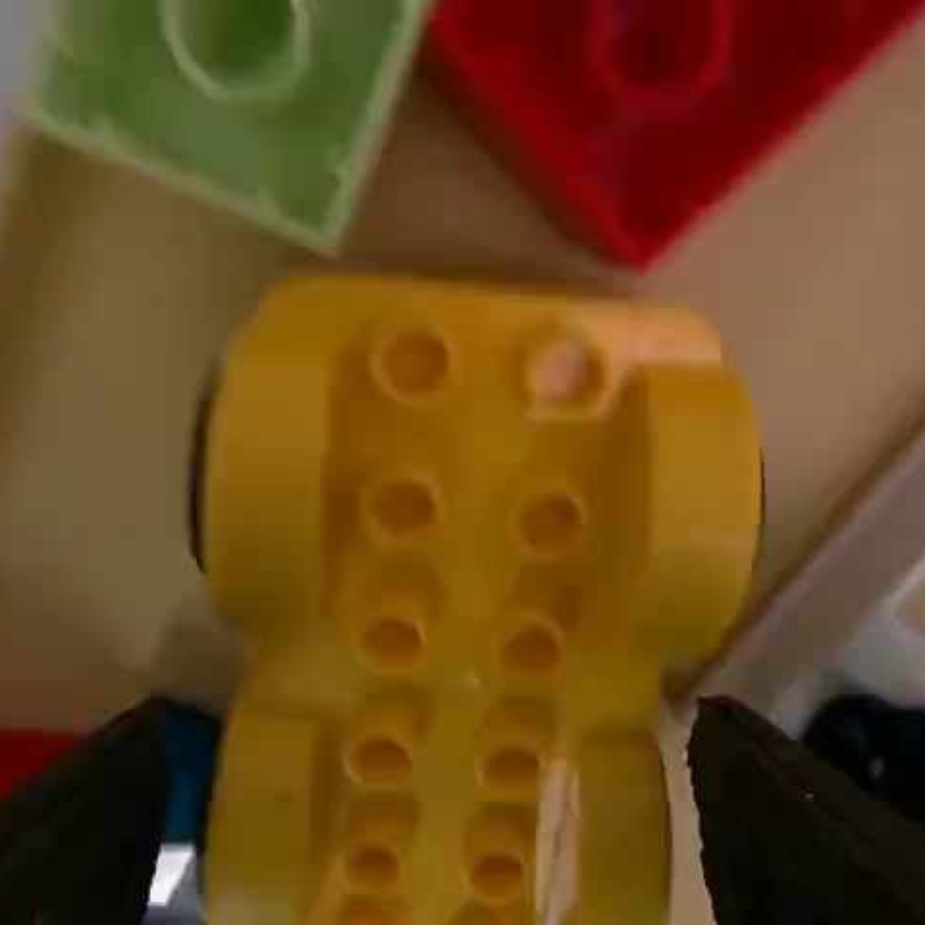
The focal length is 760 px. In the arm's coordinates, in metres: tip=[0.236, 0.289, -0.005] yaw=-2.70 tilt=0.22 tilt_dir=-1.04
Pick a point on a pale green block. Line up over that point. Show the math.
Pale green block: pixel (230, 116)
Where the gripper would land: (434, 662)
Offset right in the picture ≈ -0.019 m
Offset up in the picture ≈ 0.072 m
Picture right, in the arm's axes = (cos(yaw), sin(yaw)) = (cos(-2.70), sin(-2.70)) = (-0.904, -0.427)
Picture up, in the arm's axes = (-sin(yaw), cos(yaw)) = (0.427, -0.904)
Move = offset right · picture right + offset up · picture up = -0.019 · (-0.904, -0.427) + 0.072 · (0.427, -0.904) = (0.048, -0.057) m
New position = tip + move = (0.236, 0.289) + (0.048, -0.057) = (0.284, 0.232) m
Distance to move = √(0.048² + (-0.057)²) = 0.075 m
Lined up already (within 0.02 m)? 0.075 ≥ 0.02, so no
